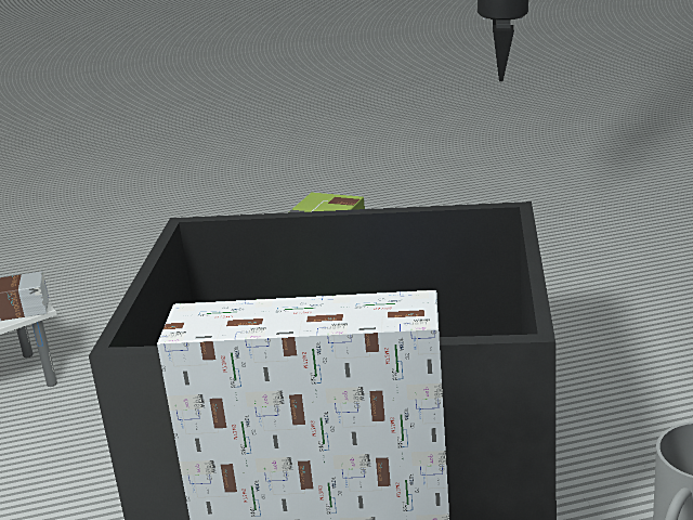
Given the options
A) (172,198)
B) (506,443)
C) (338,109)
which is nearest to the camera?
(506,443)

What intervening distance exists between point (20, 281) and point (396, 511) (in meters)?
0.657

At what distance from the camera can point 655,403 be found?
1.174 meters

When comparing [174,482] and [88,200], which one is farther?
[88,200]

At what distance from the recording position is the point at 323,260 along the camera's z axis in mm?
1189

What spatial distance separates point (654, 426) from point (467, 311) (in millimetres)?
235

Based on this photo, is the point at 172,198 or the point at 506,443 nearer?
the point at 506,443

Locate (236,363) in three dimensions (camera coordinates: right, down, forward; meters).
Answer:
(-0.078, 0.073, 0.756)

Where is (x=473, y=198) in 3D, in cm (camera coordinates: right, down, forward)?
(20.7, -10.0, 174.1)

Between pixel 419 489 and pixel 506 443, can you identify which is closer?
pixel 419 489

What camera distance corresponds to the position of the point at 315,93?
2.358 meters

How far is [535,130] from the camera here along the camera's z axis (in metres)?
2.014

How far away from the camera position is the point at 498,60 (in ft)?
4.266

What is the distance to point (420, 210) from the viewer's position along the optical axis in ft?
3.790

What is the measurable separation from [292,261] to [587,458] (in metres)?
0.380

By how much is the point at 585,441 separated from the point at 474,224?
10.09 inches

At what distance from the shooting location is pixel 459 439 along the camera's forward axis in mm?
933

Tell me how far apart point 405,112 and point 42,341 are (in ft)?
3.585

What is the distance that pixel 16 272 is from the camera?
163.6cm

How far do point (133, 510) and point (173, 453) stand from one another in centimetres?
8.1

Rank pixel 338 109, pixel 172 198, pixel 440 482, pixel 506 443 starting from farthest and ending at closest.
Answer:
pixel 338 109 > pixel 172 198 > pixel 506 443 > pixel 440 482

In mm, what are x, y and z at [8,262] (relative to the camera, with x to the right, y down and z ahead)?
(-529, 4, 1672)

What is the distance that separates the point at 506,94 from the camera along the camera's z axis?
7.319 feet
